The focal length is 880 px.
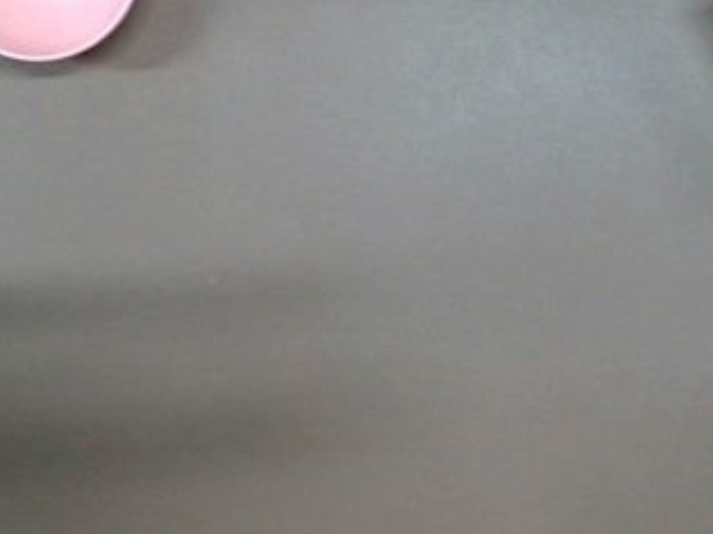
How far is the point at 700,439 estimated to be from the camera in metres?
0.620

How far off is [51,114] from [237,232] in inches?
5.84

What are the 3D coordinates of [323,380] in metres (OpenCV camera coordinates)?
(-0.023, 0.081, 0.621)

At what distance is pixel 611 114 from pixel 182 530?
42.3 cm

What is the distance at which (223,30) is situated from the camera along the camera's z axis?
0.593 meters

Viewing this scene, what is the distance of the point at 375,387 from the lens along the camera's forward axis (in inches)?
24.43

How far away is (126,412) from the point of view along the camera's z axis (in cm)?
62.7

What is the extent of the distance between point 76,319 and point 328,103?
232mm

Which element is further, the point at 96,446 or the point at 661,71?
the point at 96,446

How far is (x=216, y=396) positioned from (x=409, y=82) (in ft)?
0.838

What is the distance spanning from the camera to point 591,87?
1.941 ft

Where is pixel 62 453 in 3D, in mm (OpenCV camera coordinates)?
(-213, 136, 632)

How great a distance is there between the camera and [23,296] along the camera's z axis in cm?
61.8

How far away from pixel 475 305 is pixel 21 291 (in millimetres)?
318

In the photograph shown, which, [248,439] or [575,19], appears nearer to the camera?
[575,19]

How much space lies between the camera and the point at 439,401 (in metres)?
0.621

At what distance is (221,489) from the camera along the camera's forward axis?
2.076 ft

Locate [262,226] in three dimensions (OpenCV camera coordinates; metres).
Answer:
(-0.065, -0.027, 0.608)

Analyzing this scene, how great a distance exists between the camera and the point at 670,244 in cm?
60.3

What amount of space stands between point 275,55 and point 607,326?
29.3cm

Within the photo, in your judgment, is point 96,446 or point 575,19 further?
point 96,446
